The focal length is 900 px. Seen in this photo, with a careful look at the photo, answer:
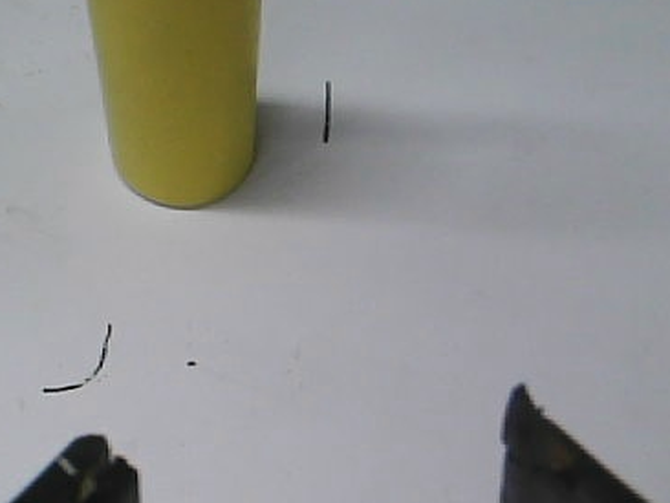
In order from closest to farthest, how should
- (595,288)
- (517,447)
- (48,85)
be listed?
(517,447) → (595,288) → (48,85)

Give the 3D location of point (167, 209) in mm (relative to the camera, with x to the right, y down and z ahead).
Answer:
(-73, -18, 390)

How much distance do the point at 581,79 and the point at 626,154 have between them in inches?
1.95

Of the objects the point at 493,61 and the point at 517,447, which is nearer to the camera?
the point at 517,447

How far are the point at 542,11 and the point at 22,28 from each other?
268mm

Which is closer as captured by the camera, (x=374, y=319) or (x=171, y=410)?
(x=171, y=410)

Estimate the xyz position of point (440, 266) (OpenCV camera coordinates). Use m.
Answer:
(0.045, 0.006, 0.391)

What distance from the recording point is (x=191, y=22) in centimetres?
29.6

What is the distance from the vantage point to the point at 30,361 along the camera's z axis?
345 millimetres

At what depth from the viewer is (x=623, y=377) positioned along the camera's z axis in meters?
0.372

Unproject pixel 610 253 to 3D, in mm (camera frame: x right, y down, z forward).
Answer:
(121, 1, 405)

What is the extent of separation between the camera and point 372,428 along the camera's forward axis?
34.6cm

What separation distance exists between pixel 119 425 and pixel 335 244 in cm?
11.9

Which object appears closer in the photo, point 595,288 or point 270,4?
point 595,288

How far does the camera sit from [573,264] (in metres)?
0.400

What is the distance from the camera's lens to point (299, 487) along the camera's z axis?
33.1 cm

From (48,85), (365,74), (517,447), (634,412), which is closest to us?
(517,447)

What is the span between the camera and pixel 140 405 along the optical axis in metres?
0.341

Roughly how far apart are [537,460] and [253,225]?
29.8 centimetres

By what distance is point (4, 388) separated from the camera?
338 mm

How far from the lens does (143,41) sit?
0.302 metres

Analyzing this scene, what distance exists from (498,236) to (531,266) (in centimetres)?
1.9
